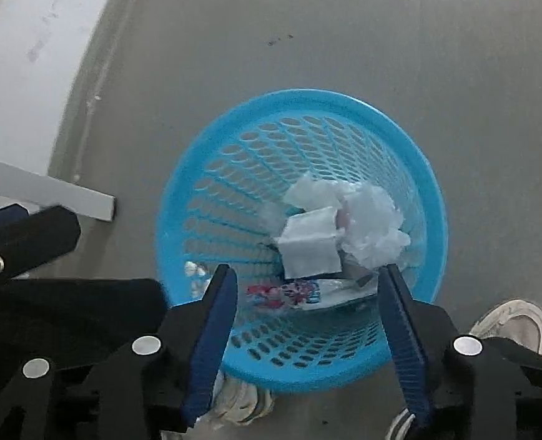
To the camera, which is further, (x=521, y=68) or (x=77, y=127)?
(x=77, y=127)

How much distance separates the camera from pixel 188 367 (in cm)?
8.1

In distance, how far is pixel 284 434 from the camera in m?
0.521

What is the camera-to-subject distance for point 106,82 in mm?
786

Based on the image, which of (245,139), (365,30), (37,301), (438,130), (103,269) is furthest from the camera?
(103,269)

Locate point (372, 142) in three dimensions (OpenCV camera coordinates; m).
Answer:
(0.091, -0.069, 0.331)

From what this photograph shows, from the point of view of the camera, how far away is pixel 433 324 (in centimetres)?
8.9

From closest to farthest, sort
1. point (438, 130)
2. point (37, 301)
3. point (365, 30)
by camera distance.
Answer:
1. point (37, 301)
2. point (438, 130)
3. point (365, 30)

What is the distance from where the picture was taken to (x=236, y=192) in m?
0.435

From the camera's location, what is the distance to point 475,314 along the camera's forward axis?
45.7cm

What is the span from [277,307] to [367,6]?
1.713ft

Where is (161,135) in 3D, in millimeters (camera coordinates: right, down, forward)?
(-209, -155, 694)

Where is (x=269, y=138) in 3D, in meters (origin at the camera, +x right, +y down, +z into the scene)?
(-0.002, -0.084, 0.390)

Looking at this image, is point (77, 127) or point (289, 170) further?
point (77, 127)

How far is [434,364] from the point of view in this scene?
7.6cm

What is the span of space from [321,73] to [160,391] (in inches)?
23.53

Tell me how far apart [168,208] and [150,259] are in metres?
0.324

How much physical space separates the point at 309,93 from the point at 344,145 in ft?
0.279

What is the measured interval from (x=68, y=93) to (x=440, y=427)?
87.7 cm

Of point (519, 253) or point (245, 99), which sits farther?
point (245, 99)

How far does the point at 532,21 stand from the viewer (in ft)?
1.537

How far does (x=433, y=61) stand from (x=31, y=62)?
0.756m

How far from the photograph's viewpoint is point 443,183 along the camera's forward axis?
50.0 centimetres
